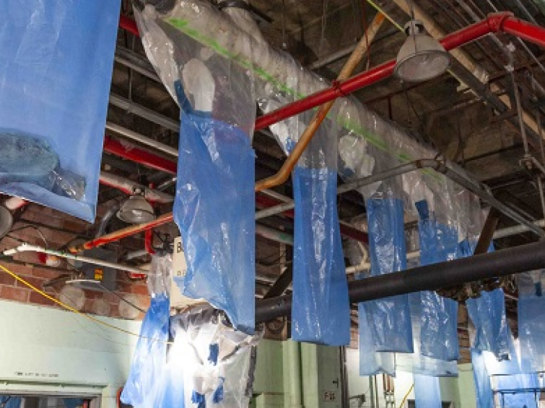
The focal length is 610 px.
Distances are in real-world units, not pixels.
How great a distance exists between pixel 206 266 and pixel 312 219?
0.89 metres

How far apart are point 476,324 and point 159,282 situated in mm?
2477

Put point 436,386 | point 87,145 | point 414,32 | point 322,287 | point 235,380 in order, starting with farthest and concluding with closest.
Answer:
point 436,386, point 235,380, point 322,287, point 414,32, point 87,145

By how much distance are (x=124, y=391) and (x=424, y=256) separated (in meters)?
2.57

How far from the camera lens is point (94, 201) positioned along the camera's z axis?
1.45m

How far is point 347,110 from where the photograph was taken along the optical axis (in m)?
3.29

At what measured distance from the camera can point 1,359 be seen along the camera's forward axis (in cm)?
446

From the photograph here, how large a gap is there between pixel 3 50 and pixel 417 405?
17.6 ft

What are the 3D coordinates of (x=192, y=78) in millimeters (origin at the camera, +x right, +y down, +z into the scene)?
(-321, -506, 2431)

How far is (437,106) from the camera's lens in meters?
4.67

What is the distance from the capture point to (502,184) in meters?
5.60

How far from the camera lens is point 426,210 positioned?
159 inches

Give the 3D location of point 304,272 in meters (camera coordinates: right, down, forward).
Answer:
(0.15, 0.32, 2.85)

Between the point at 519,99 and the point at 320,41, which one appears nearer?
the point at 519,99

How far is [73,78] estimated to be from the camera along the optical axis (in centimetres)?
143

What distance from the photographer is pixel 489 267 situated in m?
3.27

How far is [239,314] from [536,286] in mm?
4877

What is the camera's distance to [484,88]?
2.97 metres

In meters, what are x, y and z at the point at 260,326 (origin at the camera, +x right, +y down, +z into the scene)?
(-0.08, 0.88, 4.41)

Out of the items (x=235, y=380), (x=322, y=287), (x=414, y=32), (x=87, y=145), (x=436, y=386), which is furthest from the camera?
(x=436, y=386)

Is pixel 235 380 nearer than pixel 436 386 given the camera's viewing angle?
Yes

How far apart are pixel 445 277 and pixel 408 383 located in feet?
20.7

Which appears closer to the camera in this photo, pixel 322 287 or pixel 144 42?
pixel 144 42
